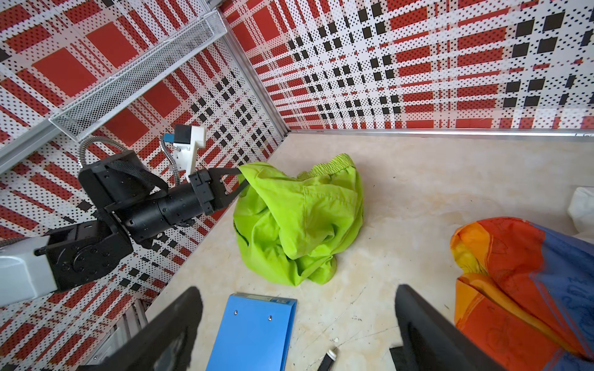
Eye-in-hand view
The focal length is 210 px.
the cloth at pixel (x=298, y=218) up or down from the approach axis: down
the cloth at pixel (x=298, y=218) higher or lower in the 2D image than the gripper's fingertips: higher
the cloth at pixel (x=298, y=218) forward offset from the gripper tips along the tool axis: 8.0 in
